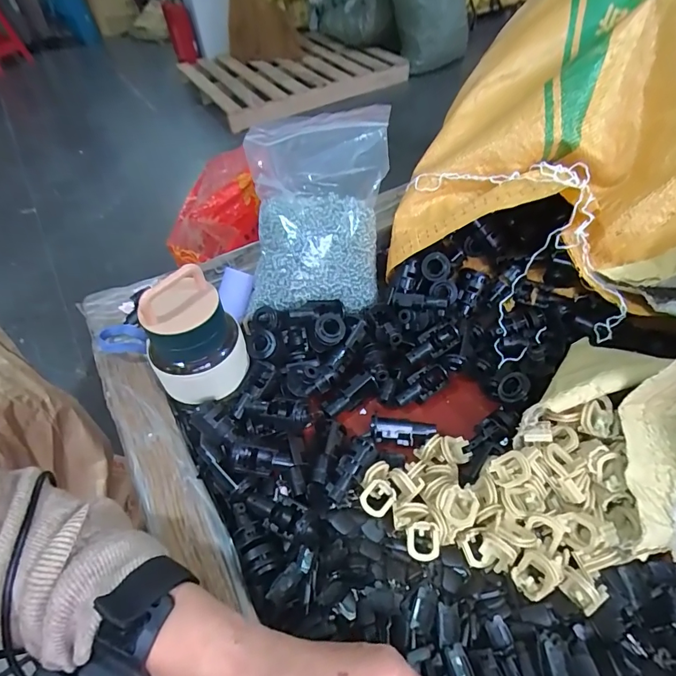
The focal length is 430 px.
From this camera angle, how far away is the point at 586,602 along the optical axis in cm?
25.9

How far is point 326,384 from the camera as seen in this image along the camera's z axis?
387mm

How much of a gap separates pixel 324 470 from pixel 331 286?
0.562 feet

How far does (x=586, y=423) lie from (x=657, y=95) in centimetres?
28.4

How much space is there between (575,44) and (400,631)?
52.5cm

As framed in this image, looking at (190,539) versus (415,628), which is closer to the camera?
(415,628)

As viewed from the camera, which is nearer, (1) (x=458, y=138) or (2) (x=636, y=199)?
(2) (x=636, y=199)

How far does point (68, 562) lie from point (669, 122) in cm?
51.8

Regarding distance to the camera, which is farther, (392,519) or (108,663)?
(392,519)

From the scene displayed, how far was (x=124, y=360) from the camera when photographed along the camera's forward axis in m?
0.413

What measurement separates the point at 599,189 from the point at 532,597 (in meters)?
0.354

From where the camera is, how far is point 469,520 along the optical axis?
28.9 centimetres

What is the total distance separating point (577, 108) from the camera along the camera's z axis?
0.366 metres

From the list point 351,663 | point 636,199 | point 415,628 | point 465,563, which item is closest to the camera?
point 351,663

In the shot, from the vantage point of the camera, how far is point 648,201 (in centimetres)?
34.7

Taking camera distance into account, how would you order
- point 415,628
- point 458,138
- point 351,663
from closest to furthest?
point 351,663, point 415,628, point 458,138

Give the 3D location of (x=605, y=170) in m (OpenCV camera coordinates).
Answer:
(0.243, -0.152, 0.386)

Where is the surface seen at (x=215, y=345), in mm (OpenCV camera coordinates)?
(-98, 6, 340)

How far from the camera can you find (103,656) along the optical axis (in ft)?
0.714

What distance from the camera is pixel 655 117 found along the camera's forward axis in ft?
1.176

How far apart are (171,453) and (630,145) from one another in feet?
1.571

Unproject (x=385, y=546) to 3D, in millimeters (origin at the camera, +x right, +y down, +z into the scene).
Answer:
(33, 145, 296)

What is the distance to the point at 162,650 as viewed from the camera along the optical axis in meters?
0.204
